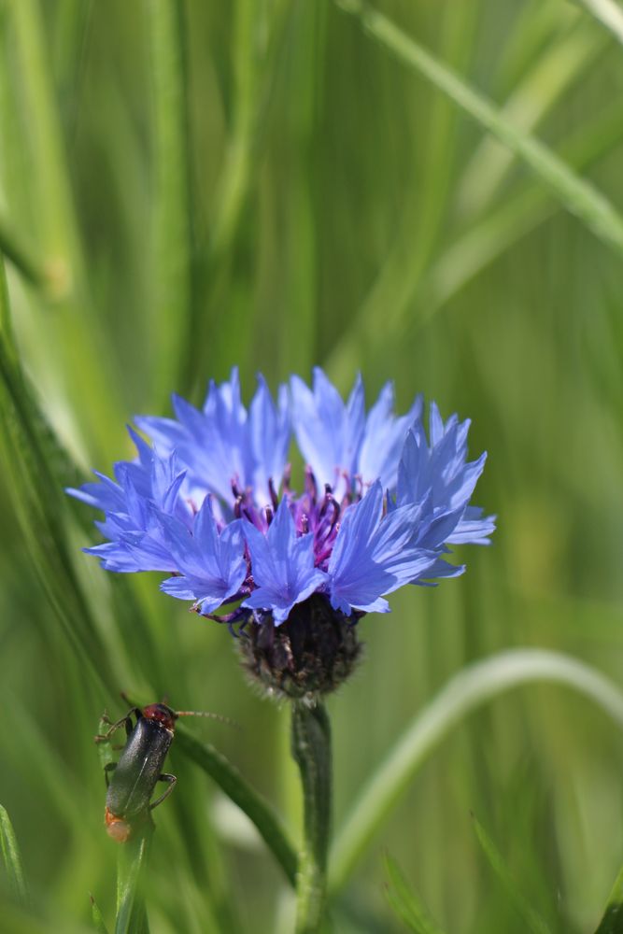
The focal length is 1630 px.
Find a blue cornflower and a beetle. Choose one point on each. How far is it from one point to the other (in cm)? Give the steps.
Blue cornflower: at (282, 529), depth: about 14.5 cm
Beetle: at (140, 767), depth: about 14.5 cm
Offset across the image: about 2.5 cm
Depth offset = 14.5 - 14.5 = 0.0 cm
Straight-line distance = sqrt(offset across the image^2 + depth offset^2) = sqrt(2.5^2 + 0.0^2) = 2.5 cm
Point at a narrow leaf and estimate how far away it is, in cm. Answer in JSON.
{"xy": [241, 798], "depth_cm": 15.0}
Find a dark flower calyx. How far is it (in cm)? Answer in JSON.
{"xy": [302, 650], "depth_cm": 15.4}
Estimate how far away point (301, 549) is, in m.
0.144
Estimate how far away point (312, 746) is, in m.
0.154
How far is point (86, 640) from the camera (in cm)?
16.8
